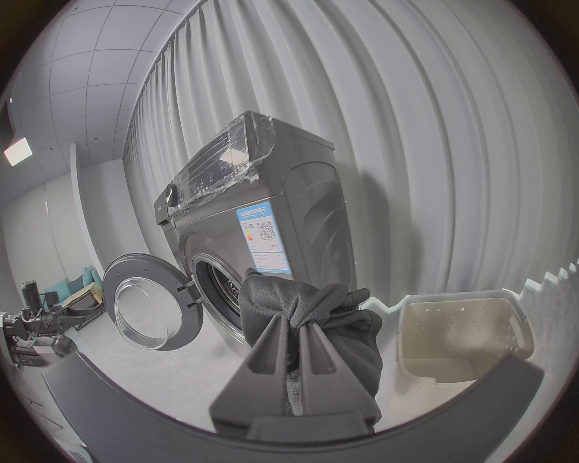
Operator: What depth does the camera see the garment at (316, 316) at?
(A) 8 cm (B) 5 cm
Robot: A
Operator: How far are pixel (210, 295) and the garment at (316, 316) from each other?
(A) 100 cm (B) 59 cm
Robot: B
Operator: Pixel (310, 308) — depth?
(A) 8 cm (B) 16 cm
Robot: A
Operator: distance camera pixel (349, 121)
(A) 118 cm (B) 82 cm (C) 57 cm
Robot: C
